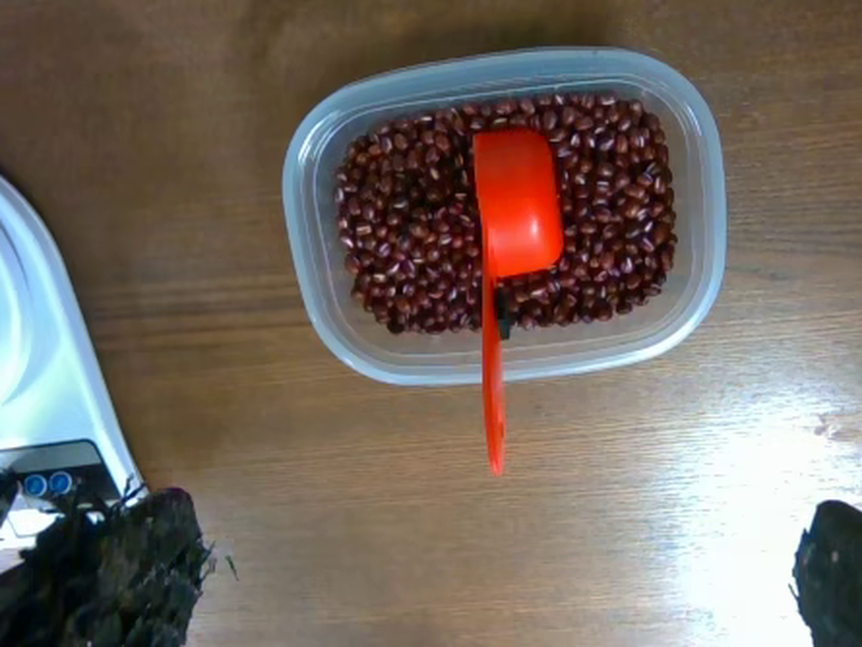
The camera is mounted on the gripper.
Operator: What's the remaining forward stroke to the white digital scale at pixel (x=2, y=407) in inches? Digits only.
Robot: 7.3
Operator: How far is the red-orange plastic scoop from the end effector fingertips in inches? Digits only.
Robot: 6.2
Operator: What lateral offset separates the white digital scale from the gripper's fingertips in inches?
Robot: left by 10.0
